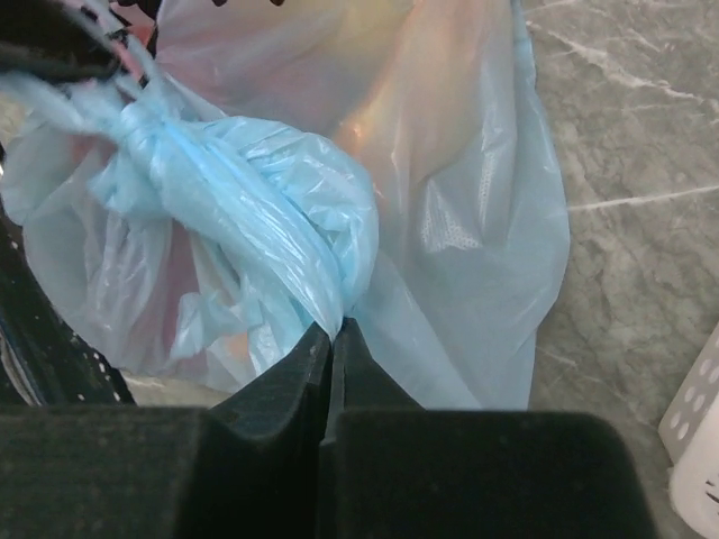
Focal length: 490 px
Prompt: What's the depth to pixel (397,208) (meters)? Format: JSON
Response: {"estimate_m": 0.229}

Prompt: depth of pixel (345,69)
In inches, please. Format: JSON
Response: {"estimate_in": 9.9}

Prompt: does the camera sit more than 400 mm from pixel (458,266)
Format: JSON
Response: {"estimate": false}

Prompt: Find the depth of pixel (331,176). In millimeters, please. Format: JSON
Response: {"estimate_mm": 138}

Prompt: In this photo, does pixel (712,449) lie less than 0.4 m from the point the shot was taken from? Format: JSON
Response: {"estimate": true}

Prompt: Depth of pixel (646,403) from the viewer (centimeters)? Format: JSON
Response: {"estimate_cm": 25.8}

